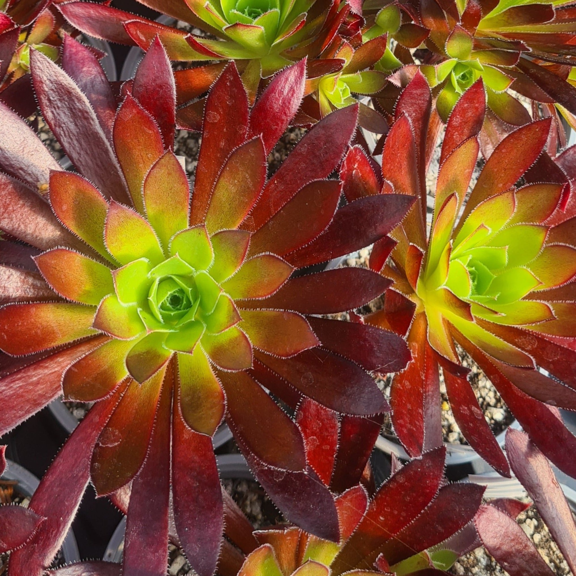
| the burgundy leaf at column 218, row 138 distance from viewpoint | 38.1 centimetres |
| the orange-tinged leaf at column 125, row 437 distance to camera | 35.6 centimetres |
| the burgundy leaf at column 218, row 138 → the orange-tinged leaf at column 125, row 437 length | 15.1 centimetres |
